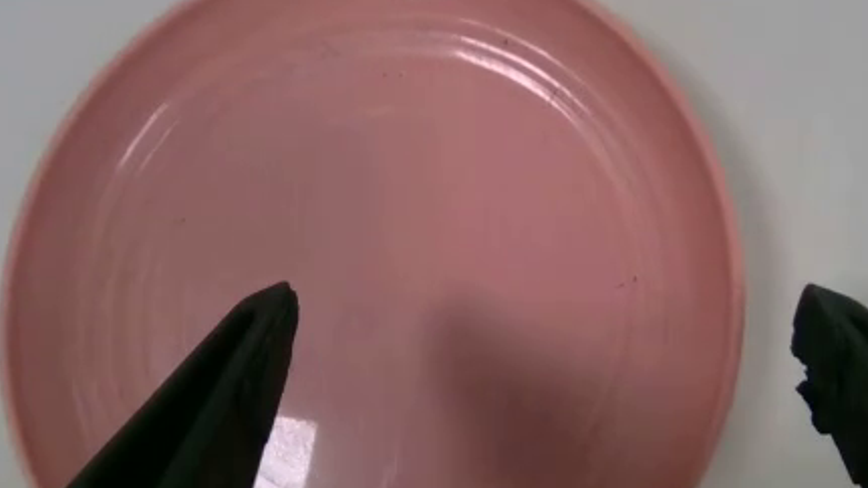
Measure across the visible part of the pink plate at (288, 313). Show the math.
True span ≈ 17.8 cm
Edge pixels: (1, 313), (742, 313)
Span in pixels = 742 − 1 = 741 px
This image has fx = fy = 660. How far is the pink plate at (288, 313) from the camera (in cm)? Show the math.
Depth = focal length × true span ÷ span in pixels = 660 × 17.8 ÷ 741 = 15.9 cm
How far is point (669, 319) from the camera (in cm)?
15.2
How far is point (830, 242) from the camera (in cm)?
15.7
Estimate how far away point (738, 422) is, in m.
0.154
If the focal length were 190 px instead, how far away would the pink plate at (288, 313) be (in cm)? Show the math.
Depth = focal length × true span ÷ span in pixels = 190 × 17.8 ÷ 741 = 4.6 cm
